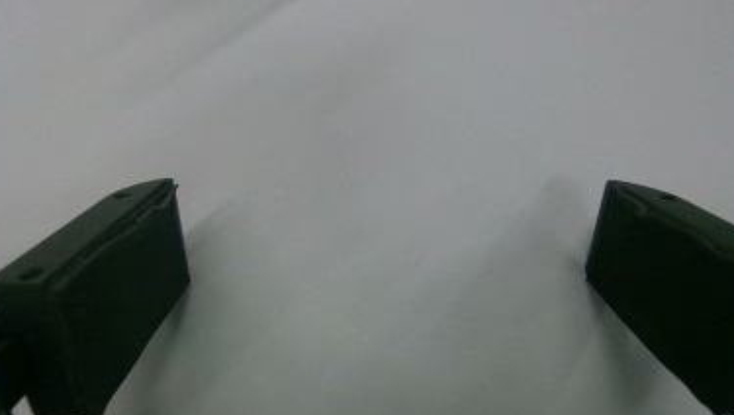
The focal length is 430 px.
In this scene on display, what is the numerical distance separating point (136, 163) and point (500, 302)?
10.8cm

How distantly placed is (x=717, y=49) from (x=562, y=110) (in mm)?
61

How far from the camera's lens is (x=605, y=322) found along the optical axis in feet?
0.339

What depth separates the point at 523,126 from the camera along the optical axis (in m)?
0.128

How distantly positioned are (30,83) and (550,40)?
0.169 meters

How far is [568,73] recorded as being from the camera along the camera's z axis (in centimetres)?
13.6

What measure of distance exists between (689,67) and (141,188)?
16.5 cm

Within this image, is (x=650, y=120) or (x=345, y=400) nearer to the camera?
(x=345, y=400)

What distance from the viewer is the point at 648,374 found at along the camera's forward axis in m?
0.098

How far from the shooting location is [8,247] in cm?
11.1

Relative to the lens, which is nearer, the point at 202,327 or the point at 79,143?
the point at 202,327

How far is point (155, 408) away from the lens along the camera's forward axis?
0.318 feet

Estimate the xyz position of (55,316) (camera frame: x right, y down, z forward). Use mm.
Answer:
(-45, 16, 60)

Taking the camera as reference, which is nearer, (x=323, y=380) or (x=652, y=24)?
(x=323, y=380)

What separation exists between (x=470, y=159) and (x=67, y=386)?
0.105 metres

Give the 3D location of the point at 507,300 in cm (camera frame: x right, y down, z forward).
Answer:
(3.6, 2.4, 10.9)

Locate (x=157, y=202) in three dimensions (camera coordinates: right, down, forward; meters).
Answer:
(-0.042, -0.001, 0.085)

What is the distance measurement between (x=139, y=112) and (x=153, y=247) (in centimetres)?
6.5

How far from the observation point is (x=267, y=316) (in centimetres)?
10.6

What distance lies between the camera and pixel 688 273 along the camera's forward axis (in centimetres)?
6.7

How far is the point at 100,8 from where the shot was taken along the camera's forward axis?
5.68 inches
